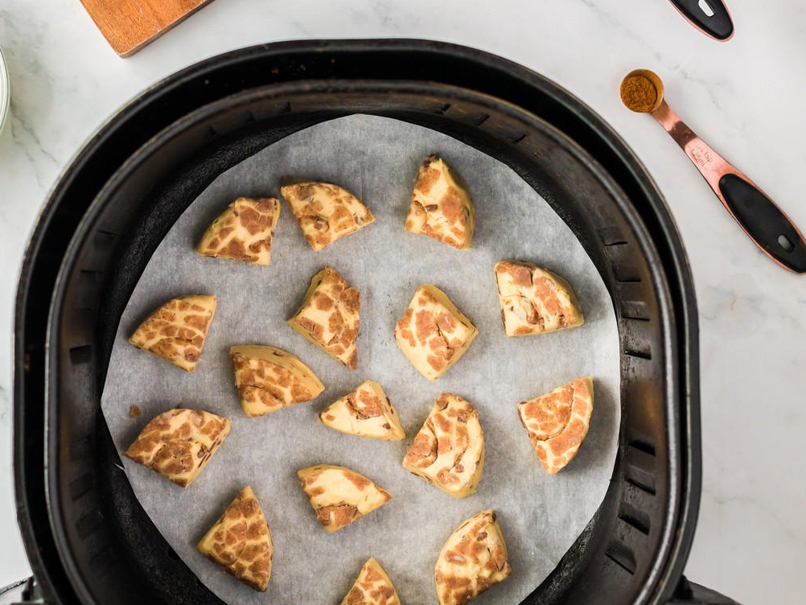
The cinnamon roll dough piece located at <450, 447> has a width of 2.9 centimetres.
